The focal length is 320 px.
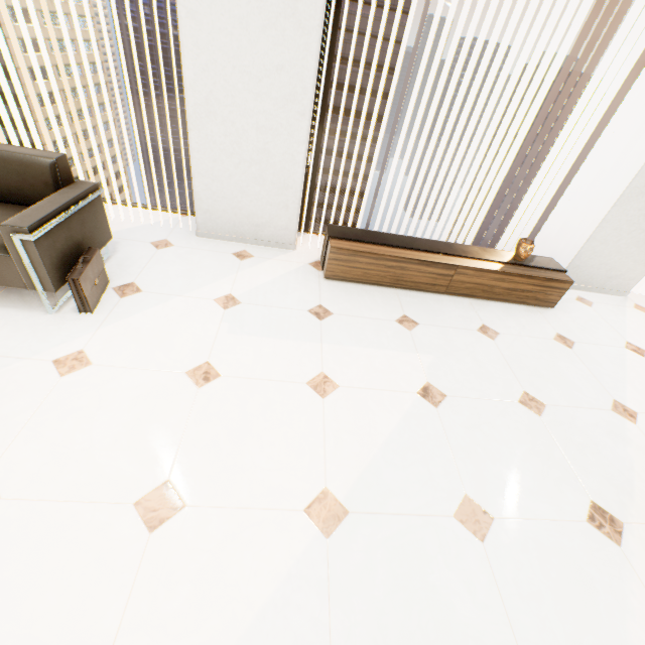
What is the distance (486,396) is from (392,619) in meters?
1.47

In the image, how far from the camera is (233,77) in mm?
2441

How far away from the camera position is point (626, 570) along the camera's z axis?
1.55m

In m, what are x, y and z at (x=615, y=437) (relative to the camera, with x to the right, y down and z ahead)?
(1.97, 0.78, 2.17)

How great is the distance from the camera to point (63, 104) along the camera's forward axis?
58.0 meters

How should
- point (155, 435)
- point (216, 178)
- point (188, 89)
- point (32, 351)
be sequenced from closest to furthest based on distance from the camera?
point (155, 435) → point (32, 351) → point (188, 89) → point (216, 178)

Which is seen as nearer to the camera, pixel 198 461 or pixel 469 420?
pixel 198 461

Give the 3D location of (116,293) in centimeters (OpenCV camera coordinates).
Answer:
(-155, -22, 242)

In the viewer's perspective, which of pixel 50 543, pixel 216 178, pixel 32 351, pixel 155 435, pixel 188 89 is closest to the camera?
pixel 50 543

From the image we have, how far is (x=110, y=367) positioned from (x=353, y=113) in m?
59.4

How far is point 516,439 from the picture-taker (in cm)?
202

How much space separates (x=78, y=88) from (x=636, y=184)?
87486 millimetres

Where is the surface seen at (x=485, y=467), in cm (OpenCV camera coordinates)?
(93, 83, 184)

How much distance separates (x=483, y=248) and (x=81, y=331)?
139 inches

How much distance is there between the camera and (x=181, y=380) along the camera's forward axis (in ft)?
6.36

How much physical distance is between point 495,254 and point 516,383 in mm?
1444

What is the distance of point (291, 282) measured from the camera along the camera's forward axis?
9.58ft

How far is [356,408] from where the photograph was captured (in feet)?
6.55

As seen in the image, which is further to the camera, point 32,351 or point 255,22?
point 255,22

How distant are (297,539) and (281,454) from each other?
40 centimetres

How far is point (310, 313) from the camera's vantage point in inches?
103

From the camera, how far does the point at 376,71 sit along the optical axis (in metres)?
47.5

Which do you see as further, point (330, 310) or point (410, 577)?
point (330, 310)
